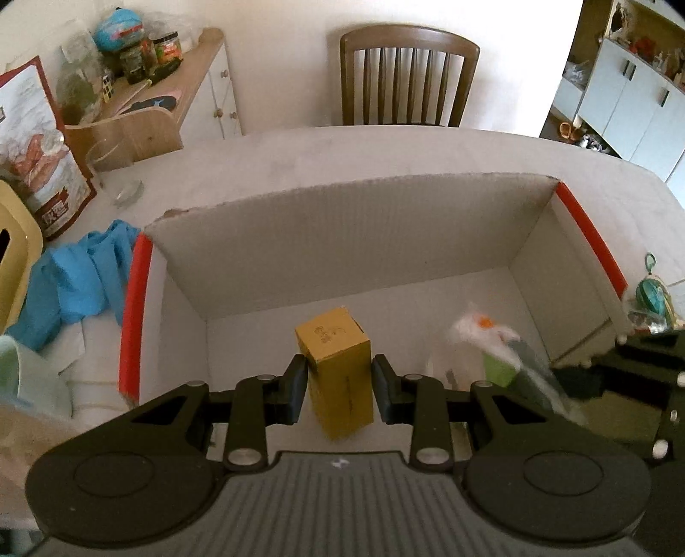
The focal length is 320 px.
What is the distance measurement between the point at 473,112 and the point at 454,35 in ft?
1.281

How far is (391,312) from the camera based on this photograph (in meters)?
0.243

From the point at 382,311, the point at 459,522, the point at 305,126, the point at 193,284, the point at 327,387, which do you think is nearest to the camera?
the point at 459,522

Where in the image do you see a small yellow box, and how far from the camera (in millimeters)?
(338, 364), 140 millimeters

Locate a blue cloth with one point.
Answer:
(72,282)

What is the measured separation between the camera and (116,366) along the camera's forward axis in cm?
21.5

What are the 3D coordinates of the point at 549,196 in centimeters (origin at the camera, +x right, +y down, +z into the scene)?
(15.3, -6.5, 19.0)

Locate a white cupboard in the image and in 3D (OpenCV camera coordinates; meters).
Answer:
(213,94), at (-0.276, -0.420, 0.577)

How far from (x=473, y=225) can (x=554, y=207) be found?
6.6cm

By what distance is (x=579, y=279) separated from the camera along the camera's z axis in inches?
6.97

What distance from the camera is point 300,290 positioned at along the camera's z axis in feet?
0.762

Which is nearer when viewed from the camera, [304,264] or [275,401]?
[275,401]

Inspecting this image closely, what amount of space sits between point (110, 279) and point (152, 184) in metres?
0.160

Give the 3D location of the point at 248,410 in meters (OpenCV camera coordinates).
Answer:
(-0.024, 0.034, 0.080)

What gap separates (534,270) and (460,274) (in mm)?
65

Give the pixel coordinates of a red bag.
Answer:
[38, 150]

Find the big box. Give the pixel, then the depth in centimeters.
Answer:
[351,239], 20.2 centimeters

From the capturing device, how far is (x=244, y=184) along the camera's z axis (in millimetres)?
328

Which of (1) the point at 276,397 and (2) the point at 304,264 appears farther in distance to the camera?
(2) the point at 304,264

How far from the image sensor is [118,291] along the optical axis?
235 mm

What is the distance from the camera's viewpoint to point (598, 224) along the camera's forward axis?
31.2 cm

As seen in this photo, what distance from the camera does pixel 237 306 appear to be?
22.9 centimetres

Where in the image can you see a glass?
[115, 180]
